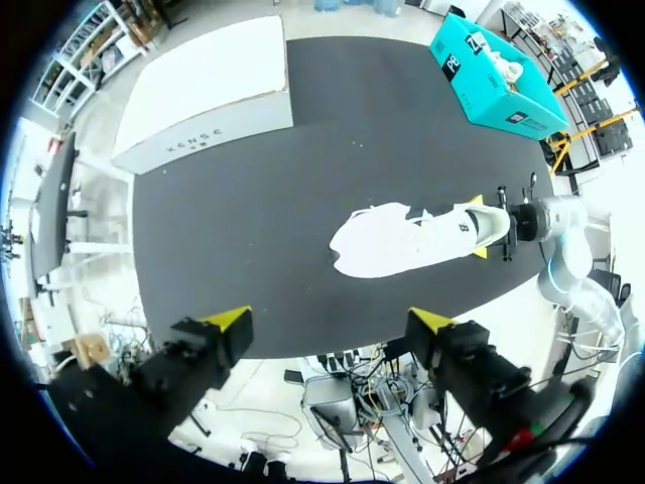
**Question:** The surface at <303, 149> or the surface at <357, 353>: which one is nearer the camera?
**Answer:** The surface at <303, 149>

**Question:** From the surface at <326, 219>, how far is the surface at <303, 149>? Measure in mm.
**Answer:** ~129 mm

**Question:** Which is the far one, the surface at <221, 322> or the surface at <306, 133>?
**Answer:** The surface at <306, 133>

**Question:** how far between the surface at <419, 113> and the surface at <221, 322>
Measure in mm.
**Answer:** ~475 mm

